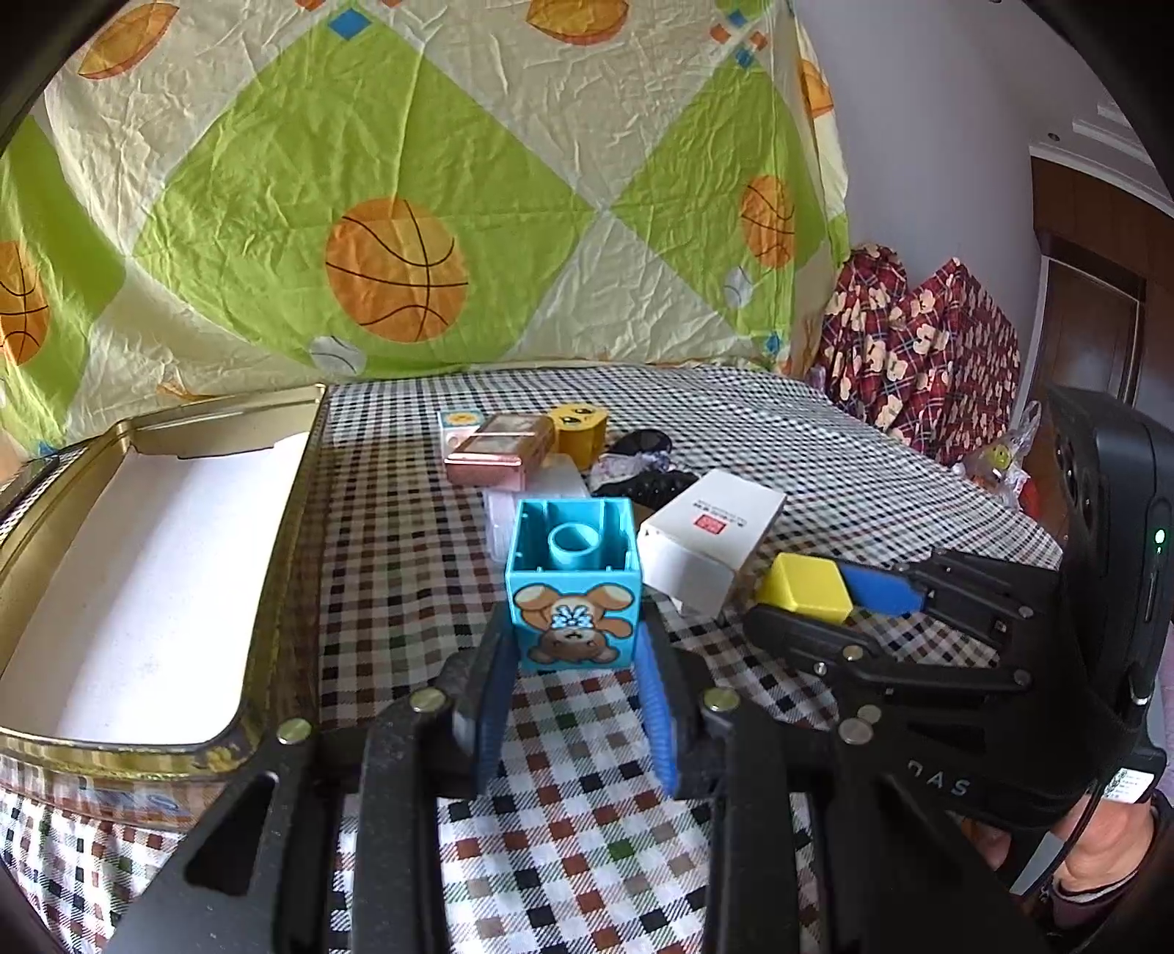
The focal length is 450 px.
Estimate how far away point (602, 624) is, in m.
0.109
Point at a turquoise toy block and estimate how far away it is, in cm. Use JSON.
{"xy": [572, 571], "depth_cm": 11.0}
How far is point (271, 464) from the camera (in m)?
0.301
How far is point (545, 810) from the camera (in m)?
0.121
